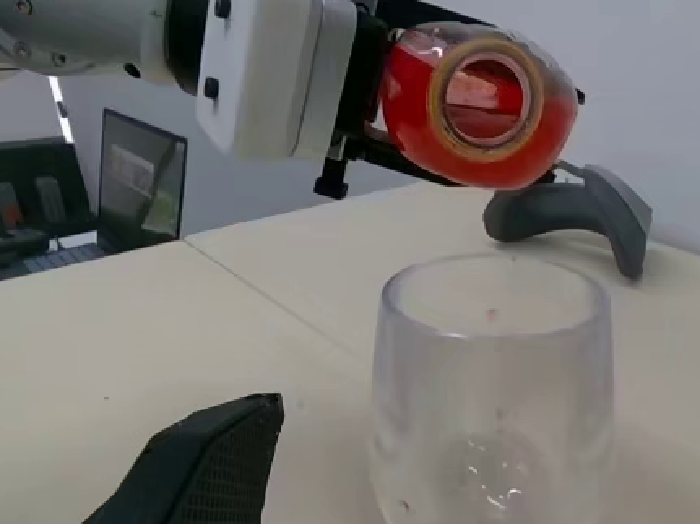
1. Any idea how wide the bottle is?
0.056 metres
